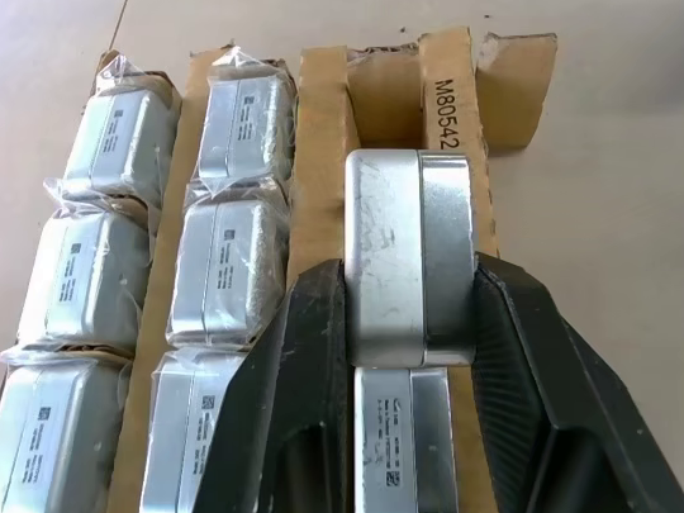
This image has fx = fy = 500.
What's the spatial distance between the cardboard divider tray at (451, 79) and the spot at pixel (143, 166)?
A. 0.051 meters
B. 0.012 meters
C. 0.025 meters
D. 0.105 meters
D. 0.105 meters
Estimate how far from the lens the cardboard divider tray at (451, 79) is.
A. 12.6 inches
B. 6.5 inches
B. 6.5 inches
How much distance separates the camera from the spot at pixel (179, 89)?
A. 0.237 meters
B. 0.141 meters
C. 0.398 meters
A. 0.237 meters
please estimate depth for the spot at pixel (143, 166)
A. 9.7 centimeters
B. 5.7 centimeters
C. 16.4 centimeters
C. 16.4 centimeters
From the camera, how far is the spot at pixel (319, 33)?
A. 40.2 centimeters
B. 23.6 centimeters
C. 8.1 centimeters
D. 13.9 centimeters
B. 23.6 centimeters
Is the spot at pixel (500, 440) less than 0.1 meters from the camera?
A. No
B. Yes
B. Yes
